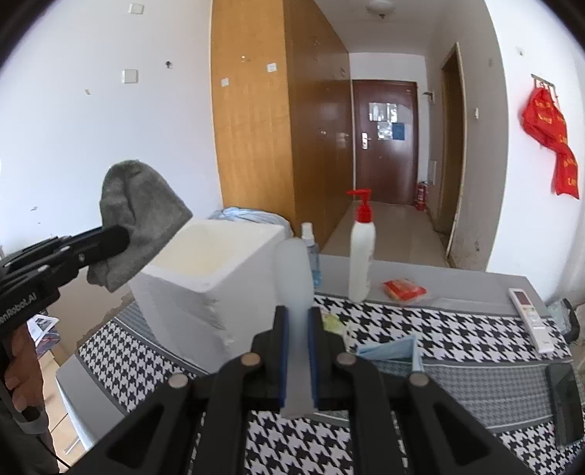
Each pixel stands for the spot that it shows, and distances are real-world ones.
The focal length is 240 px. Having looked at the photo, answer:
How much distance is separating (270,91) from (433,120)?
8.239 ft

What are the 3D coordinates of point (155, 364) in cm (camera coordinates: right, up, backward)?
(-21.8, -19.5, -28.8)

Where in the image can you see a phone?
[566,398]

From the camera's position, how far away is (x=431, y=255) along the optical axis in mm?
2000

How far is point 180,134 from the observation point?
4.104 feet

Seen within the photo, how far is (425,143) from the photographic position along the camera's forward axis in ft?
9.963

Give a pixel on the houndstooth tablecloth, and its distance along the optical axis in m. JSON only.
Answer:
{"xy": [433, 330], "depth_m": 0.317}

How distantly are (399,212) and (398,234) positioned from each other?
33.06 inches

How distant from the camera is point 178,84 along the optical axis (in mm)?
1125

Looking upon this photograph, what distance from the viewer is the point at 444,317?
0.337 meters

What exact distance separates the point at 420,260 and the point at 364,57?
10.517ft

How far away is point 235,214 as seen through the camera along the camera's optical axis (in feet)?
5.304

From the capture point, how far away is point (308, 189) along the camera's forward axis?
174.5 centimetres

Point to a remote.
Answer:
[530, 318]

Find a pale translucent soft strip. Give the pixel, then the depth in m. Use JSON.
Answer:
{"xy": [294, 276], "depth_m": 0.137}

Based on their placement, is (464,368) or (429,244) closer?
(464,368)

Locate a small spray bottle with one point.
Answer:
(310, 252)

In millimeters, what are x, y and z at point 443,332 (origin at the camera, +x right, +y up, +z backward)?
(246, -152, -306)

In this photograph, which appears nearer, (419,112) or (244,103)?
(244,103)

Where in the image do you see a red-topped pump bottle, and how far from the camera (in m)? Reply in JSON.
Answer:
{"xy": [361, 260], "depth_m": 0.375}

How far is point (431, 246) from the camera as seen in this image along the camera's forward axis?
2168 millimetres

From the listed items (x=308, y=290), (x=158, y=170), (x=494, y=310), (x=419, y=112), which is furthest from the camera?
(x=419, y=112)

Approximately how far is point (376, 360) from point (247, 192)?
1.494 metres
